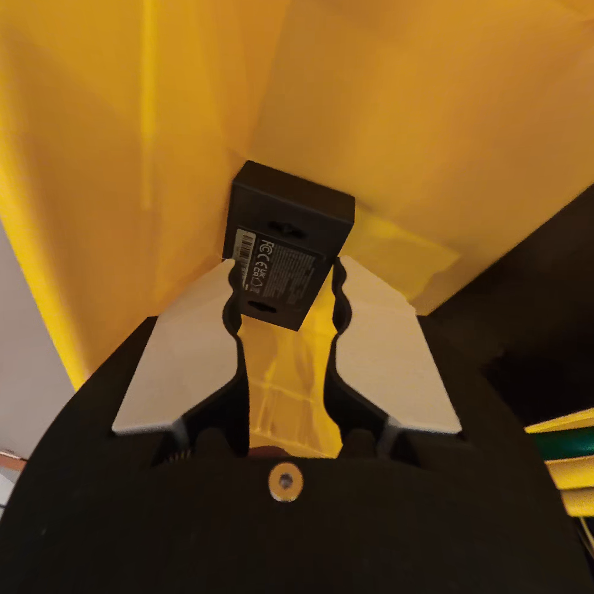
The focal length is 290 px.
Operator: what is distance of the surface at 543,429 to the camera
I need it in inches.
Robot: 4.0 inches or so.
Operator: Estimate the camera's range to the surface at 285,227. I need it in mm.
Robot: Maybe 123 millimeters.
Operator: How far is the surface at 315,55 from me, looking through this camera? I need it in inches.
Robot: 3.8 inches, roughly.
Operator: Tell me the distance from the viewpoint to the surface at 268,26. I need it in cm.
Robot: Close to 8.5 centimeters.
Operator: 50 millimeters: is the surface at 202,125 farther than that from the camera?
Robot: Yes
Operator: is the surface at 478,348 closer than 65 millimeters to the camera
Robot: No
